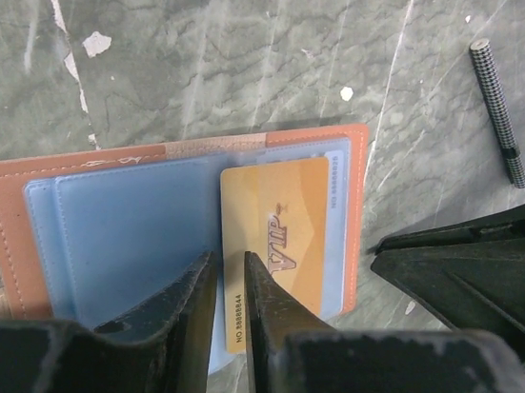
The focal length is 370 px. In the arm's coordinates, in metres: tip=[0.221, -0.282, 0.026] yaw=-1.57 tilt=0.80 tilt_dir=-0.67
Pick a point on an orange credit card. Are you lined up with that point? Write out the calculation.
Orange credit card: at (274, 203)
Spot straight below the gripper: (238, 256)
Offset right in the image ~ 0.017 m
Offset up in the image ~ 0.021 m
Image right, in the arm's axes = (cos(yaw), sin(yaw)) = (cos(-1.57), sin(-1.57)) = (0.001, -1.000)
Image up, in the arm's axes = (-sin(yaw), cos(yaw)) = (1.000, 0.001)
Move = offset right * image right + offset up * image up = 0.017 * (0.001, -1.000) + 0.021 * (1.000, 0.001) = (0.021, -0.017) m
Goal = tip + move = (0.221, -0.282) + (0.021, -0.017) = (0.242, -0.299) m
Length of the move = sqrt(0.021**2 + (-0.017)**2) = 0.027 m
Lined up (within 0.02 m)? 0.027 >= 0.02, so no
